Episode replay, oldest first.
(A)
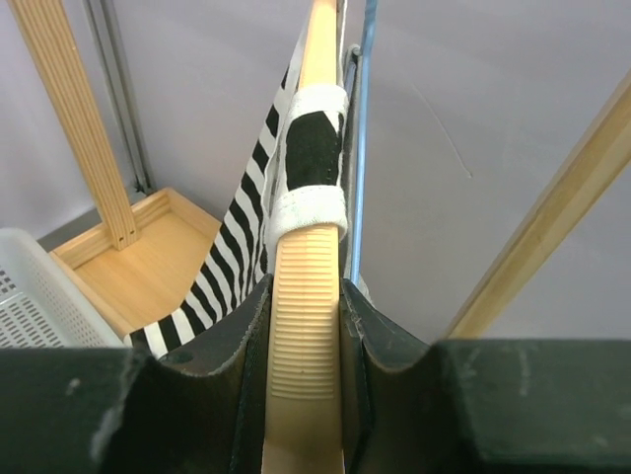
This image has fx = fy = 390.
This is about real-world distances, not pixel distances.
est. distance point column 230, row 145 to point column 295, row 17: 24 centimetres
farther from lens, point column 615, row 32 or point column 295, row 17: point column 295, row 17
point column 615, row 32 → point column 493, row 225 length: 21 centimetres
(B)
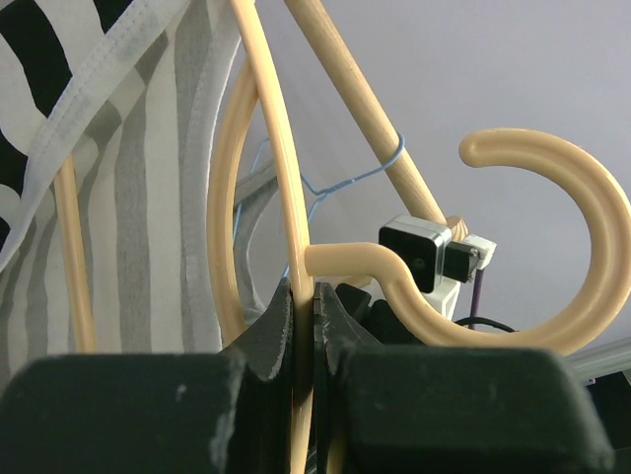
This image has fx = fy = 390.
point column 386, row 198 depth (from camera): 60 centimetres
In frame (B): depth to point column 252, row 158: 63 centimetres
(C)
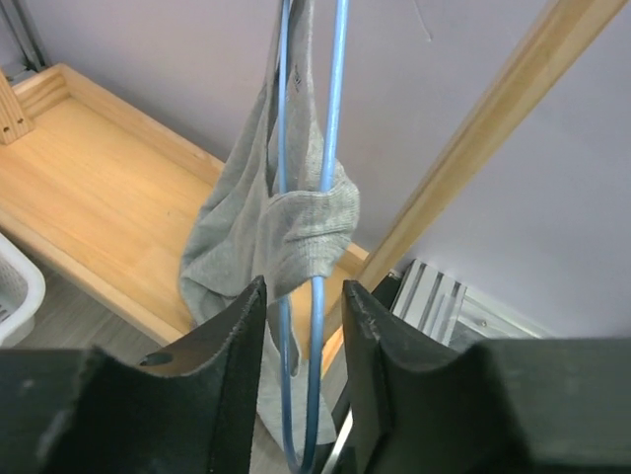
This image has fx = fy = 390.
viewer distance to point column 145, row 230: 52 centimetres
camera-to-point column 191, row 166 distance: 57 centimetres
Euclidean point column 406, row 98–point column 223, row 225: 25 centimetres
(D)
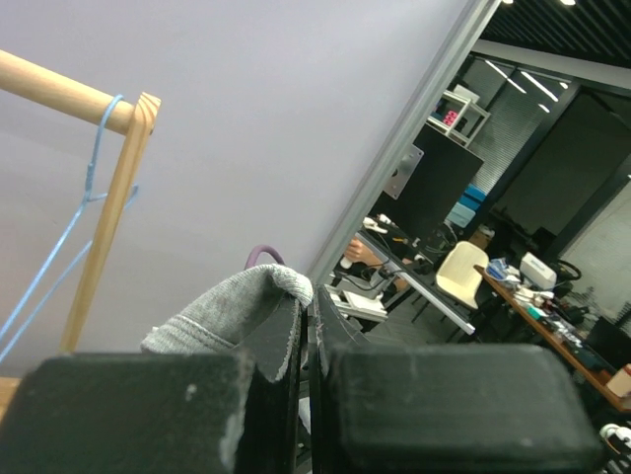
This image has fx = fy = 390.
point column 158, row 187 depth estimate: 57 centimetres
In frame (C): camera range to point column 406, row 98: 40 centimetres
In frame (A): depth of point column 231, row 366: 7 centimetres
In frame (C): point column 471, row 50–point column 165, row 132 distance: 42 centimetres
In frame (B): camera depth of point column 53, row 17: 16 centimetres
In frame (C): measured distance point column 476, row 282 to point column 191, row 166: 45 centimetres
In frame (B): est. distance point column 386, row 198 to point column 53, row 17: 49 centimetres
